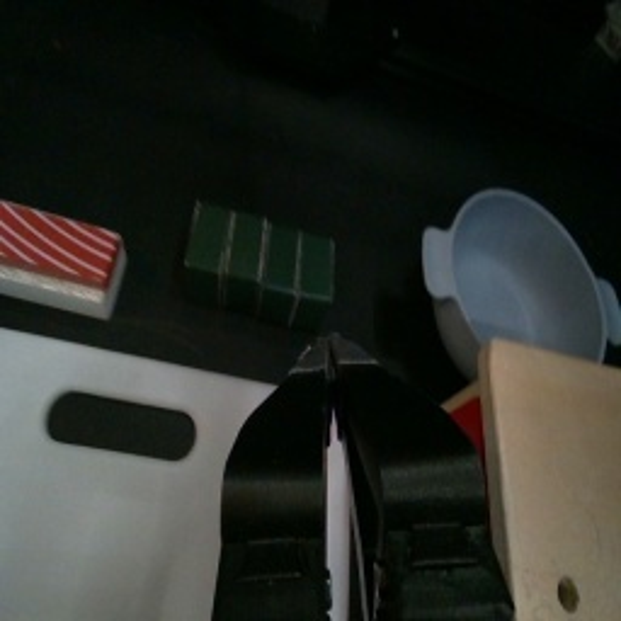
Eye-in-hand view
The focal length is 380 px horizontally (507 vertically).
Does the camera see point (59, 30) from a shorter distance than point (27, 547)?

No.

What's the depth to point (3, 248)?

8.4 inches.

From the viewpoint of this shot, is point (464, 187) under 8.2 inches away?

No.

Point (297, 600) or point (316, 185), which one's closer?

Point (297, 600).

